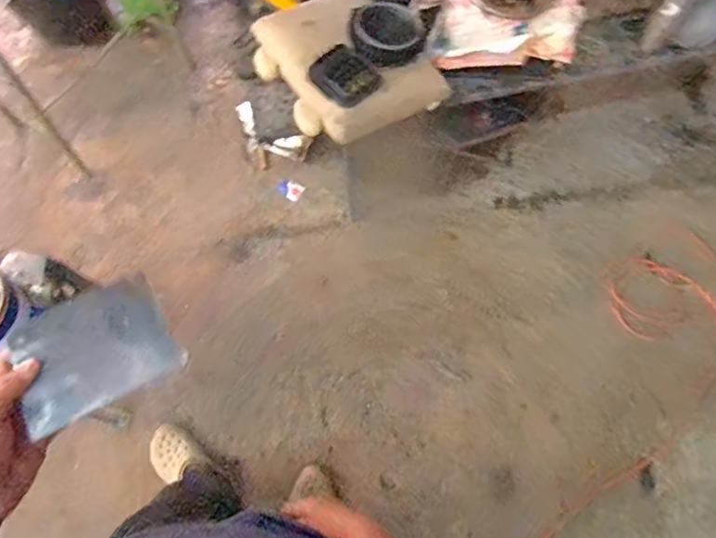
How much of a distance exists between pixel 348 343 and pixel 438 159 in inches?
24.88

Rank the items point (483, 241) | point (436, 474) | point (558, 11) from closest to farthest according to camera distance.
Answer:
point (558, 11)
point (436, 474)
point (483, 241)

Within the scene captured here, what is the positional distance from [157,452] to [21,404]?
3.484ft

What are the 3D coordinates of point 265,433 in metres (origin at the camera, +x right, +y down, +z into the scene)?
(-0.263, 0.459, 1.513)

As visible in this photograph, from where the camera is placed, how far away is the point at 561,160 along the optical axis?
1.762 metres

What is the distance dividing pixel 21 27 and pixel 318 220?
1354 mm

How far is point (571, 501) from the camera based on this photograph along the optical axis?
1462mm

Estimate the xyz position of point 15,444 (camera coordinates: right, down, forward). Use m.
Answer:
(-0.290, 0.148, 0.442)

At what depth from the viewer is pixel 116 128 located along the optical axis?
5.851ft

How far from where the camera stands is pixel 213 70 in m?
1.878

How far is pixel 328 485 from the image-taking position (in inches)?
57.51

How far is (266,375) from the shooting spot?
1570 mm

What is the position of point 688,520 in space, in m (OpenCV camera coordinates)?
(0.858, 0.652, 1.491)

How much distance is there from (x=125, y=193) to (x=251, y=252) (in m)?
0.486

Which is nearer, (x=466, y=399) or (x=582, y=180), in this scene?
(x=466, y=399)

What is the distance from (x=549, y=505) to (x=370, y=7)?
4.381ft

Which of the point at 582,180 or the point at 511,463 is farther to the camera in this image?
the point at 582,180

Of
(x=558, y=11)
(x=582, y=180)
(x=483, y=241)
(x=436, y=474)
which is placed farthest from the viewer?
(x=582, y=180)

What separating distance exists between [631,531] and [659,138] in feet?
4.208

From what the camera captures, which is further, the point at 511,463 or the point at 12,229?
the point at 12,229

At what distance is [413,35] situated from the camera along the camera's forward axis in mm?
1210

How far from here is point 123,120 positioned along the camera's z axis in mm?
1792

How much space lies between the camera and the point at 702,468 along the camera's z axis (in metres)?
1.510
